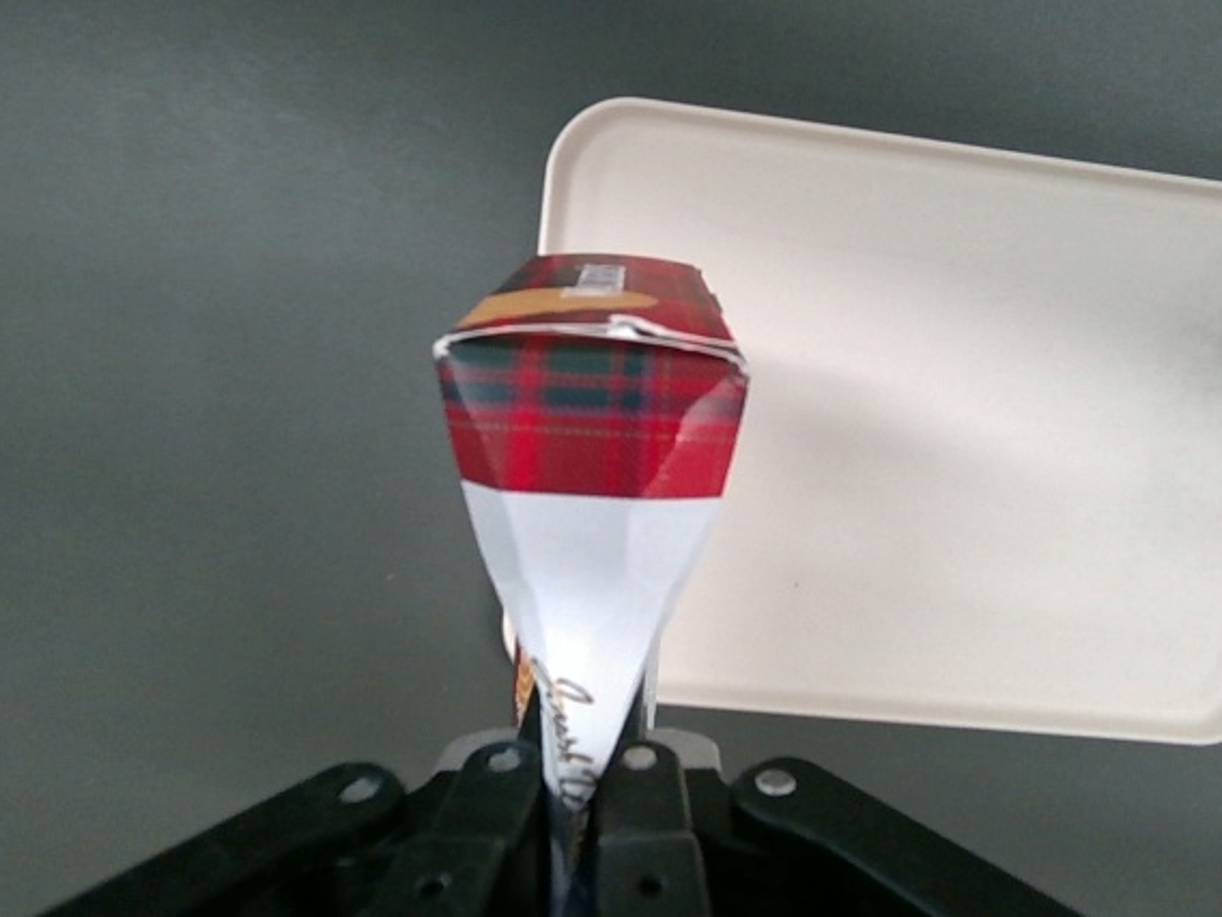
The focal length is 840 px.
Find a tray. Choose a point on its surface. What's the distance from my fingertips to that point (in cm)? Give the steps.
Where the fingertips would meet: pixel (585, 687), depth: about 16.3 cm
Tray: pixel (1031, 483), depth: about 39.0 cm
Ahead = object depth - fingertip depth = 39.0 - 16.3 = 22.7 cm
Right of the fingertips: about 19.2 cm
Down from the fingertips: about -2.3 cm
Distance = sqrt(ahead^2 + right^2 + down^2) = sqrt(22.7^2 + 19.2^2 + (-2.3)^2) = 29.8 cm
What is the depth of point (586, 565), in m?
0.114
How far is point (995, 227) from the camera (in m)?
0.368
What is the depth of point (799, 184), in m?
0.360
